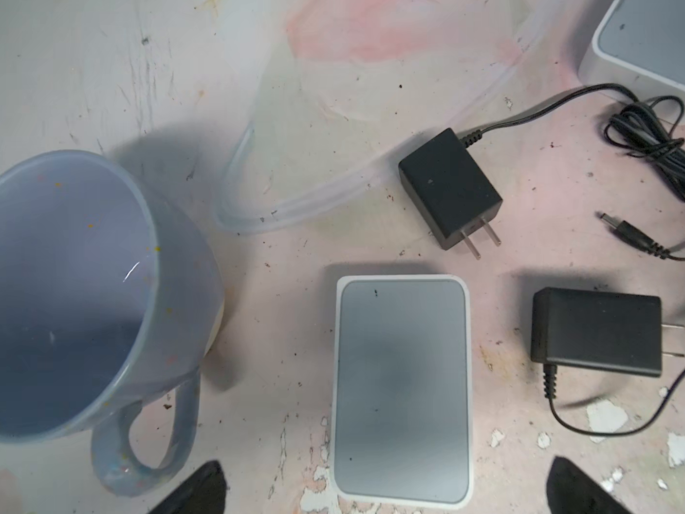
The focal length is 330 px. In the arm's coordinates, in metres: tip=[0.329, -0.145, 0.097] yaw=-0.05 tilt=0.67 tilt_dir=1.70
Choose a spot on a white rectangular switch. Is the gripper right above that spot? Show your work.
White rectangular switch: at (402, 370)
Where the gripper would land: (400, 424)
Gap right in the image ≈ 0.002 m
Gap up in the image ≈ 0.024 m
Image right, in the arm's axes = (cos(yaw), sin(yaw)) = (cos(-0.05), sin(-0.05)) = (0.999, -0.050)
Image up, in the arm's axes = (-sin(yaw), cos(yaw)) = (0.050, 0.999)
Move = gap right × image right + gap up × image up = 0.002 × (0.999, -0.050) + 0.024 × (0.050, 0.999) = (0.003, 0.024) m
Target = tip + move = (0.329, -0.145) + (0.003, 0.024) = (0.332, -0.121) m
Length of the move = √(0.003² + 0.024²) = 0.024 m
Lined up (within 0.02 m)? 0.024 ≥ 0.02, so no
